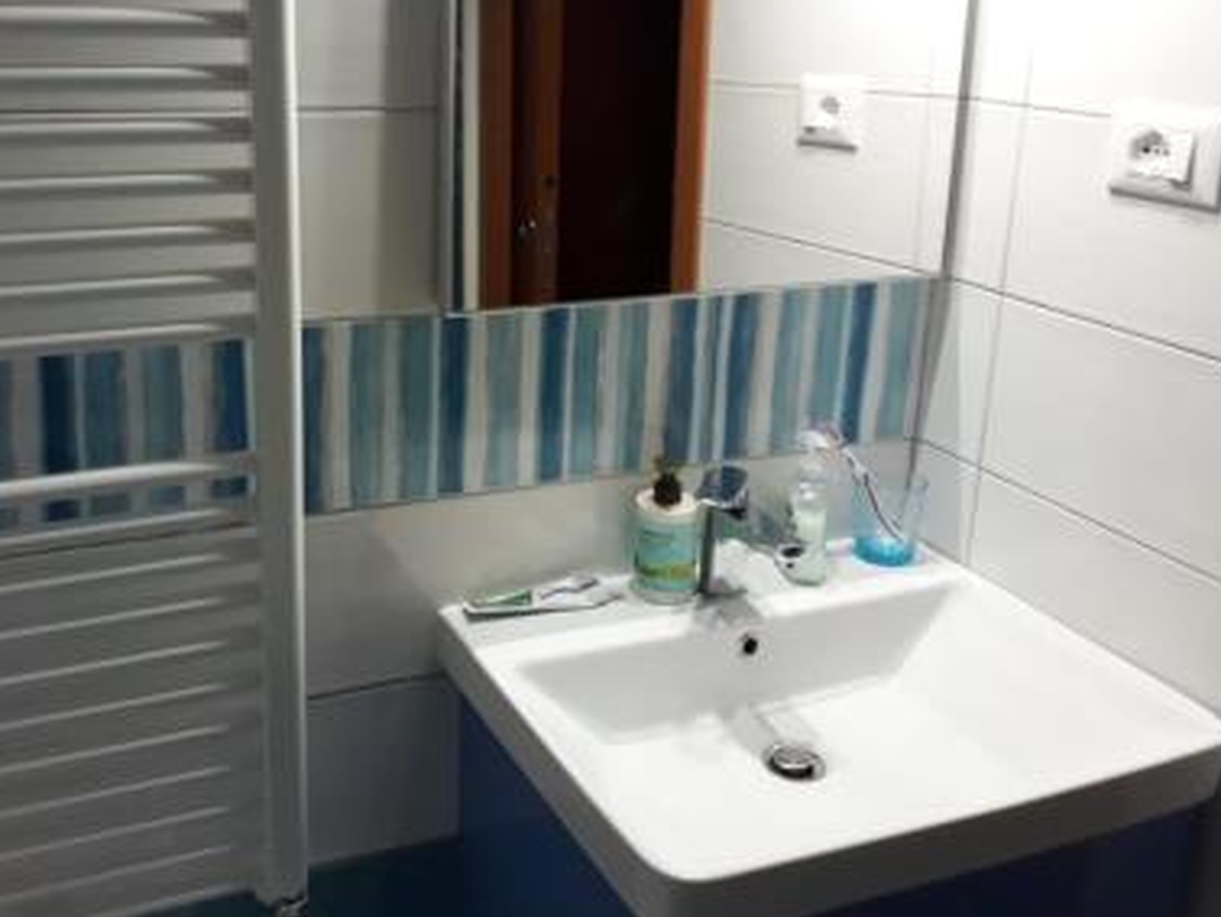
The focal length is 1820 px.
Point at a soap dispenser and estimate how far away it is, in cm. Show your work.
Location: (665, 539)
Endpoints: (665, 458), (665, 601)
Span in the image = 601 - 458 = 143 px
Physical span ≈ 15.2 cm
Depth = focal length * physical span / span in the image = 1820 * 15.2 / 143 = 193.5 cm
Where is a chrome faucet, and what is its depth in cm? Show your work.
Location: (740, 529)
Endpoints: (723, 464), (743, 588)
Span in the image = sqrt((743 - 723)^2 + (588 - 464)^2) = 126 px
Physical span ≈ 13.4 cm
Depth = focal length * physical span / span in the image = 1820 * 13.4 / 126 = 193.6 cm
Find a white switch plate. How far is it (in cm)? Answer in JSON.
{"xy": [1170, 153], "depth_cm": 175.6}
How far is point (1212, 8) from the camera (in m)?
1.716
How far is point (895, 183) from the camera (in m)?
2.031
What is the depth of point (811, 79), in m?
1.996
